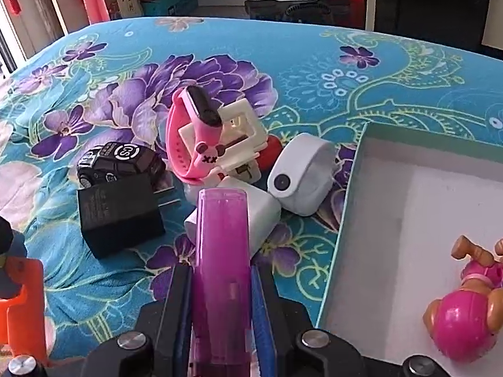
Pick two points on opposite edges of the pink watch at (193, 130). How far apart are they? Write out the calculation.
Real size ~ 6.4 cm
Endpoints: (190, 85), (198, 181)
Size in the image = sqrt((198 - 190)**2 + (181 - 85)**2) = 96 px
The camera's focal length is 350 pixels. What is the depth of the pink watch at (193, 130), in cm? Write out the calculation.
Depth = focal length * real size / size in the image = 350 * 6.4 / 96 = 23.3 cm
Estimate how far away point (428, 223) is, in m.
0.20
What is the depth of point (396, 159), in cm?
23.9
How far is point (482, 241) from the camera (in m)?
0.18
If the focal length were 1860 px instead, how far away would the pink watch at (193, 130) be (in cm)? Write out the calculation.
Depth = focal length * real size / size in the image = 1860 * 6.4 / 96 = 124.0 cm
